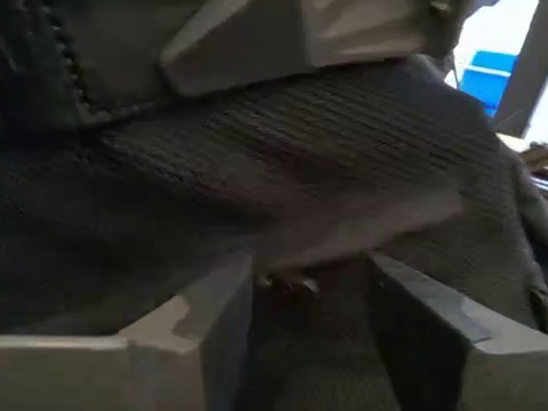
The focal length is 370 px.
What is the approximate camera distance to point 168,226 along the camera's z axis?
0.106 m

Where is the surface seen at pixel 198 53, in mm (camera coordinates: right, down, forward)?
(-19, -37, 90)

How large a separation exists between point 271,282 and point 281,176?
0.103 ft

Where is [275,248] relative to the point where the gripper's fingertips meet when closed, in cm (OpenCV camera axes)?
(-0.8, -0.8, 0.0)

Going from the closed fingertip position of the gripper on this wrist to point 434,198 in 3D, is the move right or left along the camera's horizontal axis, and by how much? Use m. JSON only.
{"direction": "right", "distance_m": 0.043}

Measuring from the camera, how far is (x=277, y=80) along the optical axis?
0.101 metres

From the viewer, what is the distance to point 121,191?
0.102 metres

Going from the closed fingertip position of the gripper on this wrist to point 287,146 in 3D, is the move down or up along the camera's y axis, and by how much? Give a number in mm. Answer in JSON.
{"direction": "up", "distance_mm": 37}

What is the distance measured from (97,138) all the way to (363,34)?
7.9cm

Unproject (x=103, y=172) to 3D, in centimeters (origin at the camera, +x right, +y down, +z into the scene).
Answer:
(-4.7, -0.9, 10.0)

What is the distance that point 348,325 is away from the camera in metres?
0.115

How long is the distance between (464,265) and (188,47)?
107 mm

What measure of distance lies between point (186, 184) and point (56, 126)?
37 millimetres

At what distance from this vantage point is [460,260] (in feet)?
0.401

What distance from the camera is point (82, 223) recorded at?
0.341 feet

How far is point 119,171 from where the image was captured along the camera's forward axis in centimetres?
10.0

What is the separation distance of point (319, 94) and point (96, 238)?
76mm

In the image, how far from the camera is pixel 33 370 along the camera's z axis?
3.5cm

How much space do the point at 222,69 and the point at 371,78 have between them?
4.4cm

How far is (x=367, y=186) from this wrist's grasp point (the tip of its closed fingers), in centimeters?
3.3

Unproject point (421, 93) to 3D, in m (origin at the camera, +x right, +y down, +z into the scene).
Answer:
(0.045, -0.034, 0.114)

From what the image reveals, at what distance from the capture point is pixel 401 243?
0.118m
